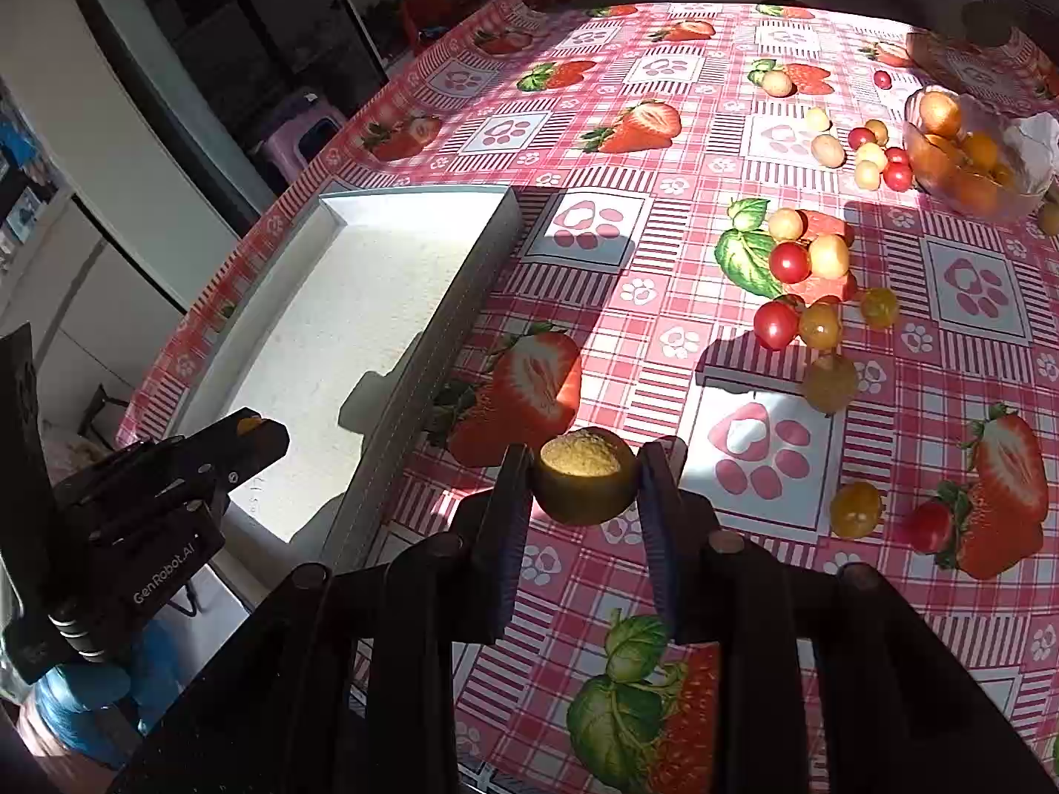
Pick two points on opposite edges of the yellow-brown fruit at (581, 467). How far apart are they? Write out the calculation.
Physical span ≈ 2.6 cm
Edge pixels: (568, 431), (602, 522)
Span in the image = √((602 - 568)² + (522 - 431)²) = 97 px
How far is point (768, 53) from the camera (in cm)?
37.7
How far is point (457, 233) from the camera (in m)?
0.303
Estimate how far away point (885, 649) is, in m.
0.046
